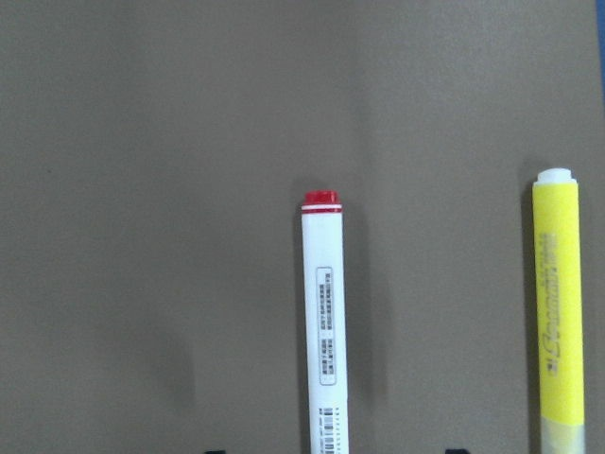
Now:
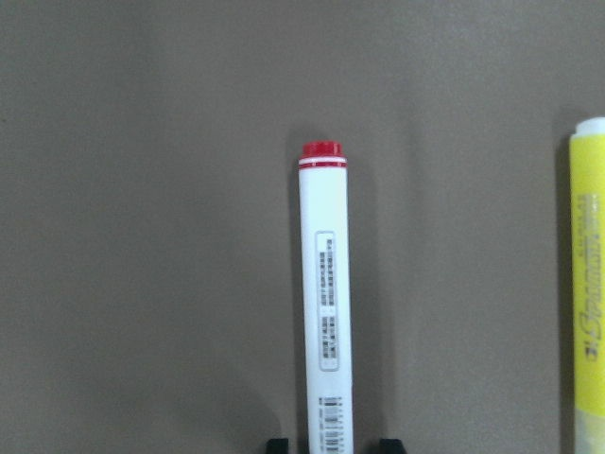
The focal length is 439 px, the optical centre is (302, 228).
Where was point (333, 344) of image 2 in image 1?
[331, 363]
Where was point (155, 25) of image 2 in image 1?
[179, 90]
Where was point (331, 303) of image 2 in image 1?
[329, 327]
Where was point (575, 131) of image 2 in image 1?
[537, 179]
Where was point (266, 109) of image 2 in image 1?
[273, 161]
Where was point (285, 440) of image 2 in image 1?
[291, 444]
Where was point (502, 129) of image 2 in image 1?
[475, 176]
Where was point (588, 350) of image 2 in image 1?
[550, 366]
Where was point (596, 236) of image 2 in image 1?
[554, 269]
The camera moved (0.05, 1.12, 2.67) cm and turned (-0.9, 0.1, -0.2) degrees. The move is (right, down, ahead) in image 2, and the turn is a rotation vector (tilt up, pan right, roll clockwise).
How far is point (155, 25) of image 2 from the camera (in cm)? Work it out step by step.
Match in image 1: (179, 90)
Lens distortion: small
Corrected for the turn = (179, 90) rotated by (0.9, -0.1, 0.2) degrees = (178, 82)
Shift in y = 82 - 25 = 57 px
Pixels from centre = 82 - 228 = -146 px
Depth = (focal length * move down - pixels from centre * move ahead) / shift = (439 * 1.12 - (-146) * 2.67) / 57 = (491.68 - (-389.82)) / 57 = 881.5 / 57 = 15.5 cm
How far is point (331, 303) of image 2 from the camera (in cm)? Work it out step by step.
Match in image 1: (329, 327)
Lens distortion: small
Corrected for the turn = (329, 327) rotated by (0.9, -0.1, 0.2) degrees = (328, 320)
Shift in y = 320 - 303 = 17 px
Pixels from centre = 320 - 228 = 92 px
Depth = (focal length * move down - pixels from centre * move ahead) / shift = (439 * 1.12 - 92 * 2.67) / 17 = (491.68 - 245.64) / 17 = 246.04 / 17 = 14.5 cm
